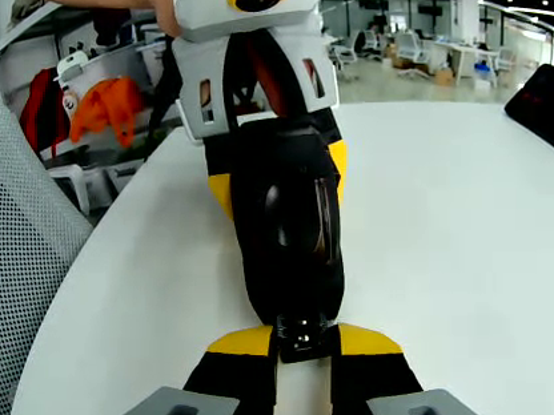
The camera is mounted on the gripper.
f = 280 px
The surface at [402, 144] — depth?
~284 millimetres
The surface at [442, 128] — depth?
~315 millimetres
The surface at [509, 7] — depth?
~2858 millimetres
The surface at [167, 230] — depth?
~211 millimetres
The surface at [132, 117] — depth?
~891 millimetres
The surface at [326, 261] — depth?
~111 millimetres
